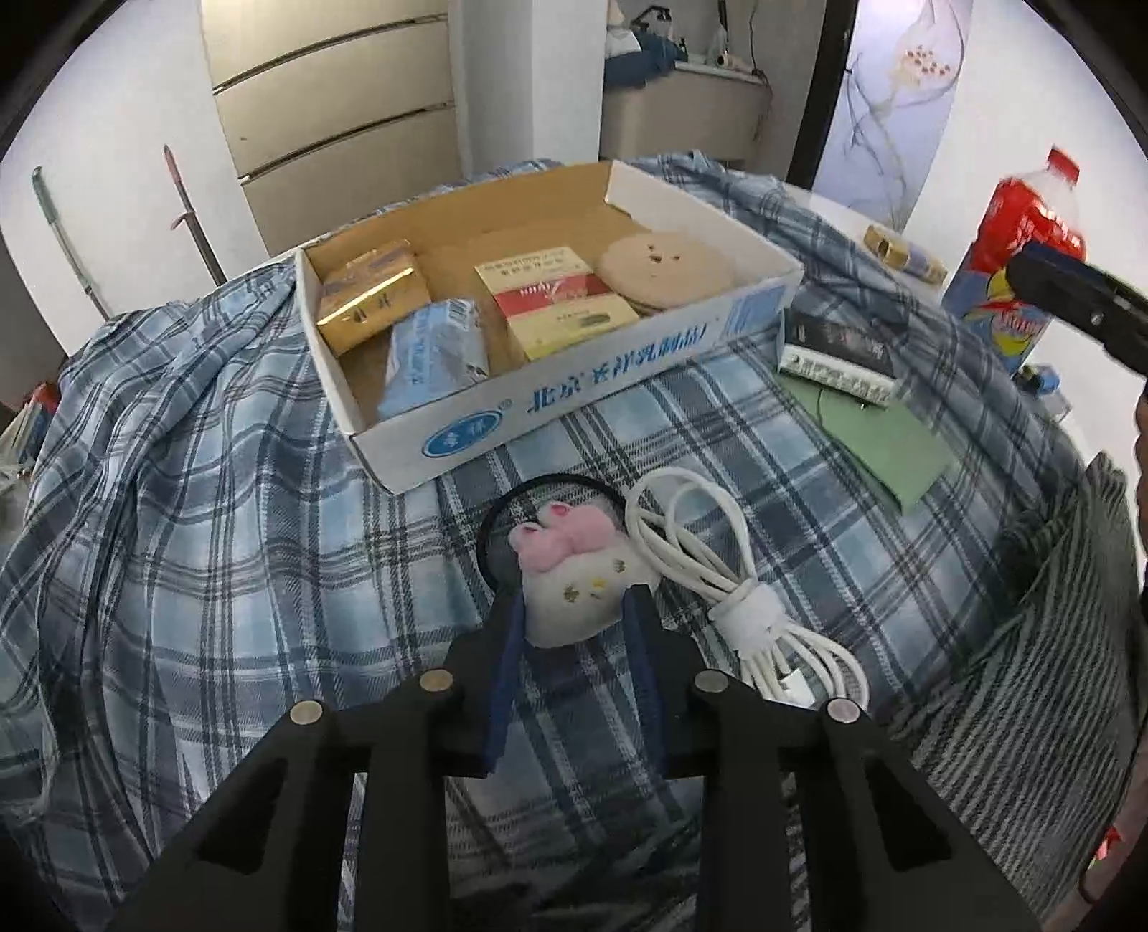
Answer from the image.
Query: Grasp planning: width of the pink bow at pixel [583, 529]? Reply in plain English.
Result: Measured across, the pink bow at pixel [583, 529] comes to 3.0 centimetres.
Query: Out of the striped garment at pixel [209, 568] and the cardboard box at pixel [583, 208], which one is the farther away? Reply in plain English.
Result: Of the striped garment at pixel [209, 568] and the cardboard box at pixel [583, 208], the one with the larger depth is the cardboard box.
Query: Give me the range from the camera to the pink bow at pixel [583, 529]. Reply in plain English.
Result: The z-distance from the camera to the pink bow at pixel [583, 529] is 13.2 centimetres.
